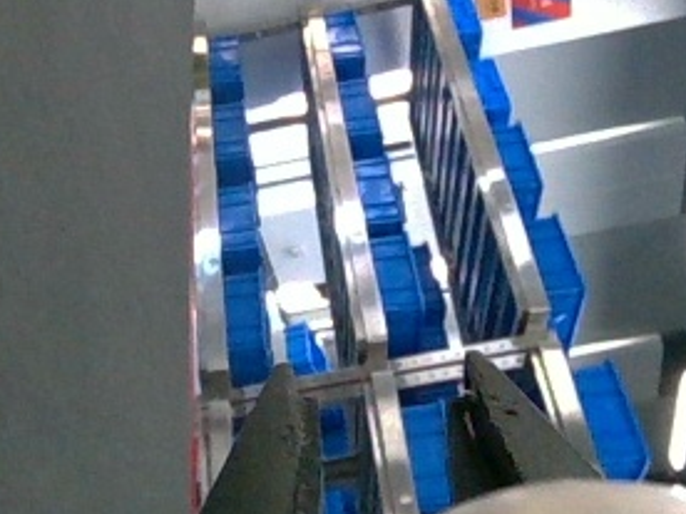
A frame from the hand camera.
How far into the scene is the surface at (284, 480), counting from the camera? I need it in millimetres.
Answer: Roughly 90 millimetres.
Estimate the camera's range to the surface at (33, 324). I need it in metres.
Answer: The camera is 0.555 metres from the surface at (33, 324).
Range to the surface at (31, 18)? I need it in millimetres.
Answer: I'd say 648 millimetres.
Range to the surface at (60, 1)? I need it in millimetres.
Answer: I'd say 728 millimetres.
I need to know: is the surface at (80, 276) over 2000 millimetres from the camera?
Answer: No
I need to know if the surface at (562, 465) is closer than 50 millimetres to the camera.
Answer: No
